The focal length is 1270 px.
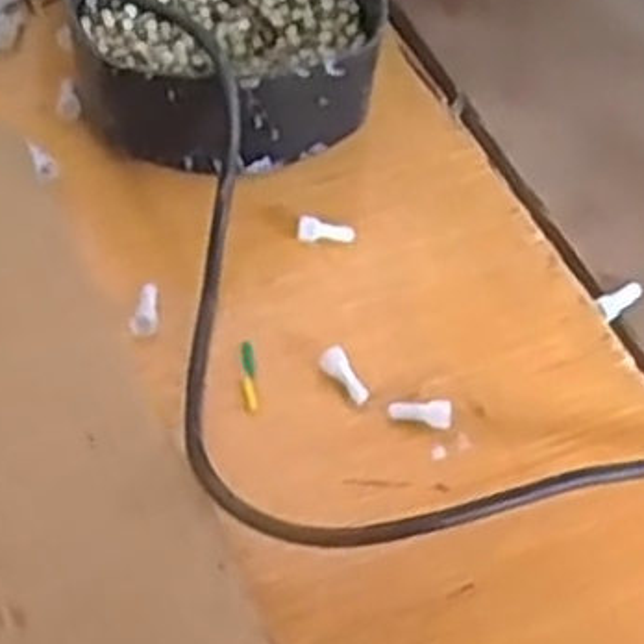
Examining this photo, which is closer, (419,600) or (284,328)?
(419,600)

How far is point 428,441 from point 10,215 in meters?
0.17

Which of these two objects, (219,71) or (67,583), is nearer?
(67,583)

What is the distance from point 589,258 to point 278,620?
0.616ft

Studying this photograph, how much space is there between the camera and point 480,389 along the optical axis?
0.43 m

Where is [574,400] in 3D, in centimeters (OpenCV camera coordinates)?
(8.3, 2.6, 42.3)

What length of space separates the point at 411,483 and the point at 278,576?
54mm

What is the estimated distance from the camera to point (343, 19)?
1.646 feet

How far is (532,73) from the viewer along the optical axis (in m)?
0.54

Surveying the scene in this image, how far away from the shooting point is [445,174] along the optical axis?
0.49 m

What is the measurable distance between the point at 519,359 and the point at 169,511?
133 millimetres

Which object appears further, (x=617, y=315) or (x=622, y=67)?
(x=622, y=67)

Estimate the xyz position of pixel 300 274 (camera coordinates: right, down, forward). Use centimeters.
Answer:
(-0.8, -1.7, 45.1)

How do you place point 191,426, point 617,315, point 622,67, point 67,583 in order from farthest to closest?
point 622,67
point 617,315
point 191,426
point 67,583

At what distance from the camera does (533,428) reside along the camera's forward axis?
416 mm

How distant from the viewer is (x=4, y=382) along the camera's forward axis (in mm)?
410

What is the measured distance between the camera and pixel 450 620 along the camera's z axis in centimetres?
37.1

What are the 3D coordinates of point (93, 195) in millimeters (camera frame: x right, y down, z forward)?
(-85, -47, 470)

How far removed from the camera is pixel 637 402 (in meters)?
0.42

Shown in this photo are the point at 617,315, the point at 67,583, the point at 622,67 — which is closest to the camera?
the point at 67,583

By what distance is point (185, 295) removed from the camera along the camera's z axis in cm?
44.1

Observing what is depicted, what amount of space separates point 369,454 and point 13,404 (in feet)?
0.38

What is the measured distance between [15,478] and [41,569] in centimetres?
3.3
